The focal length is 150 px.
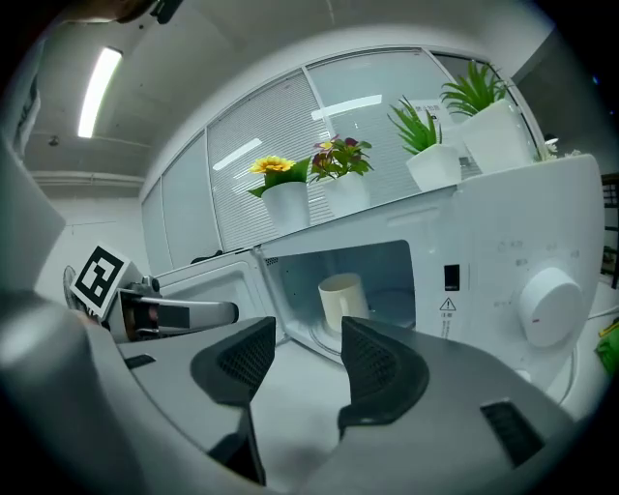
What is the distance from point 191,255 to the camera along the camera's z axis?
130.4 cm

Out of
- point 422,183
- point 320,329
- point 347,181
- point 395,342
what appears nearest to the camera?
point 395,342

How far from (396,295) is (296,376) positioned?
0.917 feet

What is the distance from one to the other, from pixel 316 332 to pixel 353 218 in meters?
0.244

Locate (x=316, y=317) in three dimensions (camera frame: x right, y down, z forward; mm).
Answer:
(19, 171, 326)

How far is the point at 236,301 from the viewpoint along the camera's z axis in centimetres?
28.2

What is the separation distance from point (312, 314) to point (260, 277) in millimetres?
157

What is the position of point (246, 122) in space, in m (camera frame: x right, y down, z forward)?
(-0.528, -1.048, 0.960)

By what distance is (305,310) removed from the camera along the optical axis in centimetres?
36.8

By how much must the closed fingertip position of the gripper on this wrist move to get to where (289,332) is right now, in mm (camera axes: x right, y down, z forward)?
(-38, 153, 211)

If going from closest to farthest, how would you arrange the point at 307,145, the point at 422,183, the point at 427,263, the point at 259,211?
the point at 427,263, the point at 422,183, the point at 307,145, the point at 259,211

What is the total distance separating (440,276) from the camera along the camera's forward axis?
9.0 cm

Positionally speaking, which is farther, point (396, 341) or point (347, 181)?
point (347, 181)

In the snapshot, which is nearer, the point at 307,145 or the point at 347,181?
the point at 347,181

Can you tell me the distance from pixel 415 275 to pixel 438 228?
0.044 m

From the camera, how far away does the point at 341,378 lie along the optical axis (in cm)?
19.3

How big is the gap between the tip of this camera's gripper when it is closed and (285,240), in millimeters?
142

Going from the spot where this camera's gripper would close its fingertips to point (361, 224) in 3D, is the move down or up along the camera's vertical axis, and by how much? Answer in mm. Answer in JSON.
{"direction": "up", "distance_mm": 73}

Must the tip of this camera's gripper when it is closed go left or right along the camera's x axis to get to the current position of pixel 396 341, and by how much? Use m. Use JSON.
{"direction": "right", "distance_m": 0.046}

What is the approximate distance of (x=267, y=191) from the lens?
0.278 m

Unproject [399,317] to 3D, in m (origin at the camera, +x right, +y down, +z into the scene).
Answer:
(0.175, 0.137, 0.236)

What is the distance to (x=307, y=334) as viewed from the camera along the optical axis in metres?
0.279

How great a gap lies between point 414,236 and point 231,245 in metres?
1.234

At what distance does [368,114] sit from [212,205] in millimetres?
1385

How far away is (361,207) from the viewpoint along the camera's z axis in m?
0.228

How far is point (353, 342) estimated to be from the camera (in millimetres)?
78

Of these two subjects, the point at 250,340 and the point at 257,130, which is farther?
the point at 257,130
